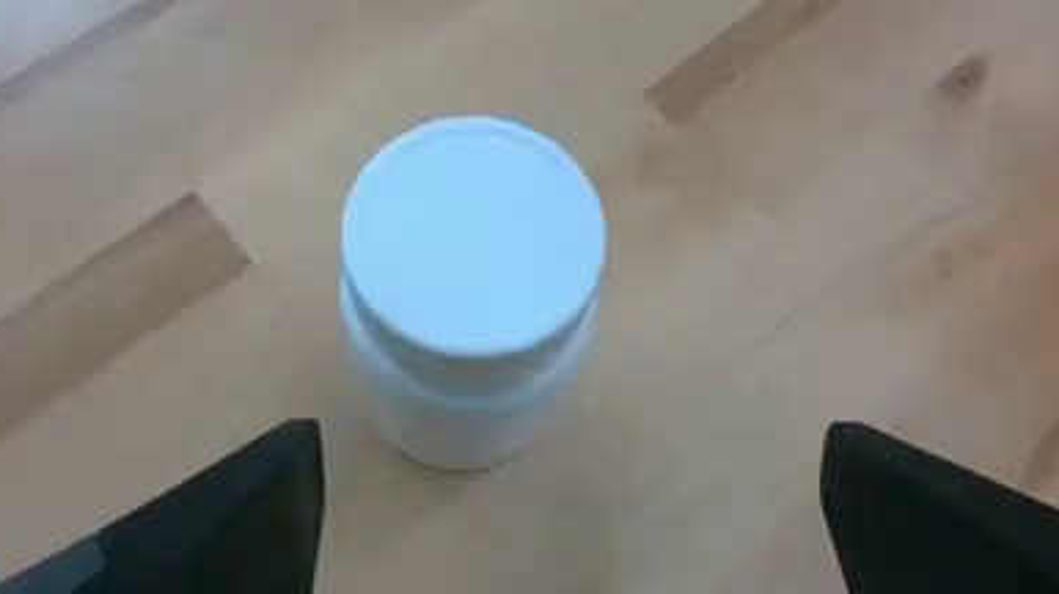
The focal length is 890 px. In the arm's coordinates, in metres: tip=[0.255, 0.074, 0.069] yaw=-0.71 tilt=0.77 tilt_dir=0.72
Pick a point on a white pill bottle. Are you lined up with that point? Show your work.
White pill bottle: pixel (474, 218)
Going straight down, the gripper lands at: (495, 557)
Offset right in the image ≈ -0.013 m
Offset up in the image ≈ 0.038 m
Image right, in the arm's axes = (cos(yaw), sin(yaw)) = (cos(-0.71), sin(-0.71)) = (0.758, -0.652)
Image up, in the arm's axes = (-sin(yaw), cos(yaw)) = (0.652, 0.758)
Move = offset right × image right + offset up × image up = -0.013 × (0.758, -0.652) + 0.038 × (0.652, 0.758) = (0.015, 0.037) m
Target = tip + move = (0.255, 0.074) + (0.015, 0.037) = (0.270, 0.111) m
Distance to move = √(0.015² + 0.037²) = 0.040 m
Lined up (within 0.02 m)? 0.040 ≥ 0.02, so no
